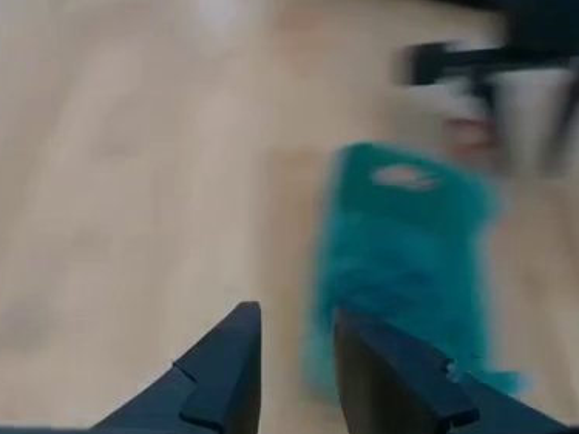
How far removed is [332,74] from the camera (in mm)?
448

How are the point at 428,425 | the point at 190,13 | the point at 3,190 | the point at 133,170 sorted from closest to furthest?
the point at 428,425, the point at 3,190, the point at 133,170, the point at 190,13

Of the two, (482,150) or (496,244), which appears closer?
(496,244)

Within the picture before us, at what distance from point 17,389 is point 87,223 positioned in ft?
0.337

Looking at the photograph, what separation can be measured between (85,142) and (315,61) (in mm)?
223

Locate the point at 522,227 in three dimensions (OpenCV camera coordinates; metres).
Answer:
(0.173, 0.009, 0.385)

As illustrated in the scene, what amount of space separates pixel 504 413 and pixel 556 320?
1.030 feet

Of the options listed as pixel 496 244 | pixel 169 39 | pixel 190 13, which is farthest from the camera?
pixel 190 13

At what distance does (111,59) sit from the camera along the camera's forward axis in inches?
15.25

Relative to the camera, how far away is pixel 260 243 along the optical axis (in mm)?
312

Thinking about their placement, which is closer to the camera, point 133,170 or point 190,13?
point 133,170

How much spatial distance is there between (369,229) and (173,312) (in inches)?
5.64

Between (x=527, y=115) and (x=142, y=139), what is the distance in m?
0.355

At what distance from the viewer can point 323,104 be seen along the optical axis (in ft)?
1.375

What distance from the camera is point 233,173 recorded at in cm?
34.4

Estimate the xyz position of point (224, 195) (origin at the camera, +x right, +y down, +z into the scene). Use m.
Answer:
(-0.043, -0.014, 0.330)

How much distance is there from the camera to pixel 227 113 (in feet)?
1.250

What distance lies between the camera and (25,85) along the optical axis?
0.345m

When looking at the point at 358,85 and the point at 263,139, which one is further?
the point at 358,85

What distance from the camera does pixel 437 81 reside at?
15.32 inches

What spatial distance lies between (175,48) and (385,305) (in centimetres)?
27.1

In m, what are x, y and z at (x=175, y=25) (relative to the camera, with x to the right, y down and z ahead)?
(-0.100, -0.166, 0.437)

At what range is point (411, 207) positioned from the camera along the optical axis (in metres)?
0.354
